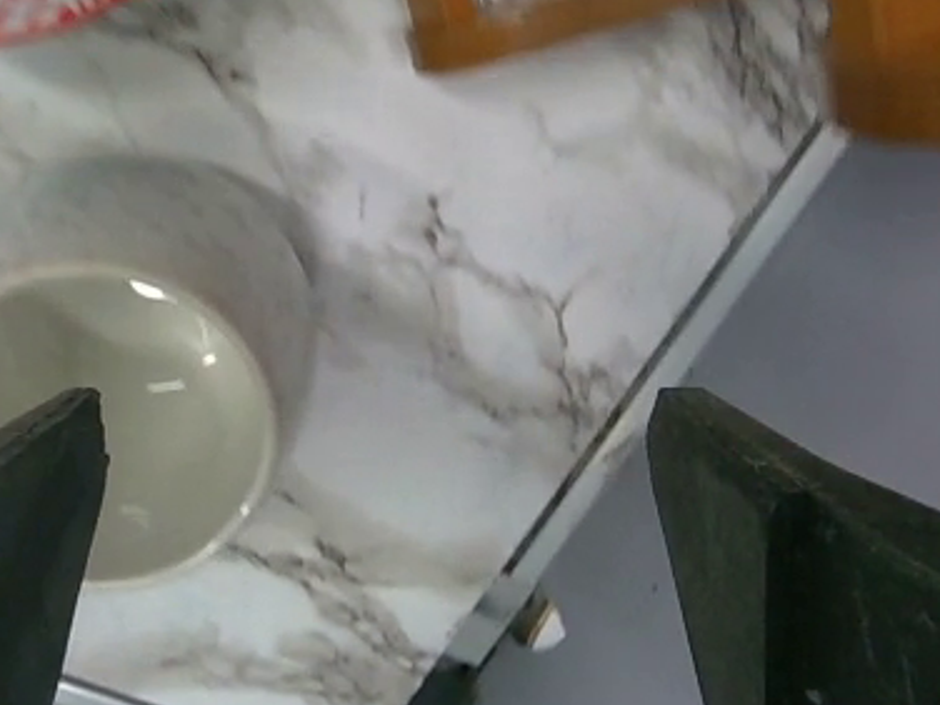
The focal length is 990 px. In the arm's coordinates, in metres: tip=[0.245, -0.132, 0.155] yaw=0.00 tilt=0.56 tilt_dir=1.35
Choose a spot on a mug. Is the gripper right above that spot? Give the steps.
Mug: at (136, 278)
Spot straight below the gripper: (322, 184)
Error right in the image ≈ -0.042 m
Error up in the image ≈ 0.003 m
Image right, in the arm's axes = (cos(yaw), sin(yaw)) = (cos(0.00), sin(0.00)) = (1.000, 0.000)
Image up, in the arm's axes = (-sin(yaw), cos(yaw)) = (0.000, 1.000)
Move = error right · image right + error up · image up = -0.042 · (1.000, 0.000) + 0.003 · (0.000, 1.000) = (-0.042, 0.003) m
New position = tip + move = (0.245, -0.132) + (-0.042, 0.003) = (0.203, -0.129) m
Length of the move = √((-0.042)² + 0.003²) = 0.042 m
Lined up (within 0.02 m)? 0.042 ≥ 0.02, so no
